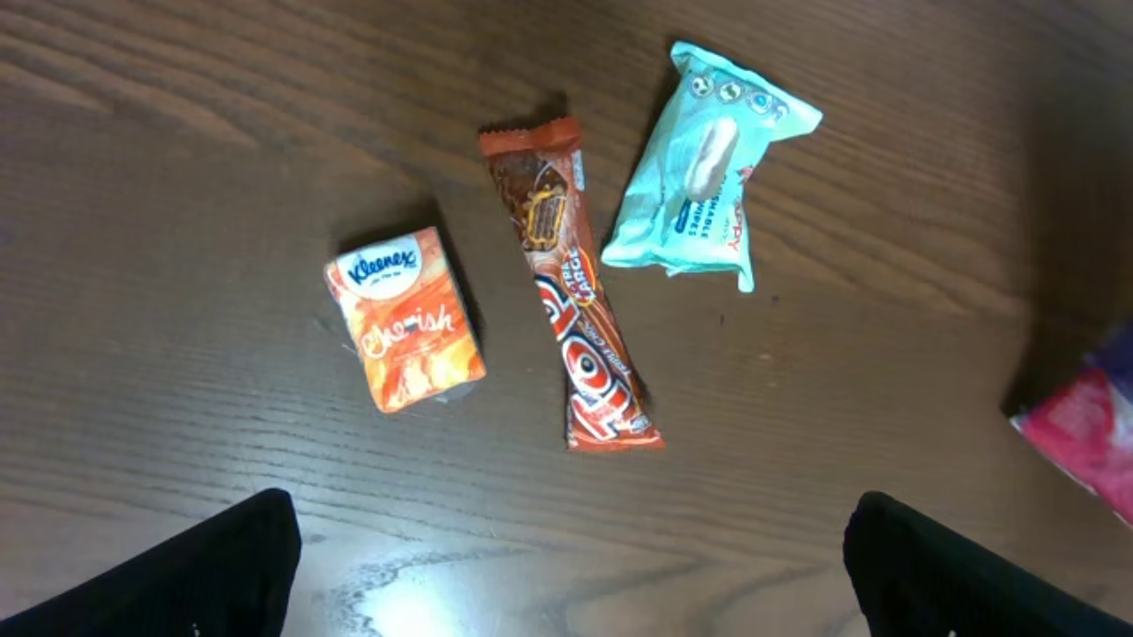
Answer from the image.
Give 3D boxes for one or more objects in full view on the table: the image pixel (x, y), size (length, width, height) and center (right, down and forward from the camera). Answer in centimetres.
- red snack bar: [539, 174], [17.0, 4.5, 3.4], [0.2, -1.4, 29.3] cm
- light blue plastic packet: [680, 211], [11.8, 7.4, 4.8], [7.4, -7.5, 30.1] cm

